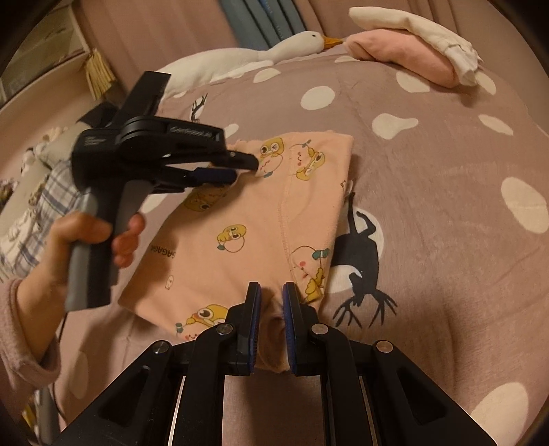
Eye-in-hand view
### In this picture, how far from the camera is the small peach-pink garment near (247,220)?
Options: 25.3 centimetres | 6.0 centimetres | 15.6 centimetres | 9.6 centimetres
15.6 centimetres

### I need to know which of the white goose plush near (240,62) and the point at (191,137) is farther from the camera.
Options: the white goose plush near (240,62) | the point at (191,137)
the white goose plush near (240,62)

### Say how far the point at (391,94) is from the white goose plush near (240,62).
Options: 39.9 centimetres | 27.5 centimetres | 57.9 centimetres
57.9 centimetres

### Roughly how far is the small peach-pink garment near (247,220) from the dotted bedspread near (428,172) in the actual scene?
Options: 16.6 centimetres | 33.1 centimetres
16.6 centimetres

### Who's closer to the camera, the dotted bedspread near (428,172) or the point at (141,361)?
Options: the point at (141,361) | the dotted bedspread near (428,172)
the point at (141,361)

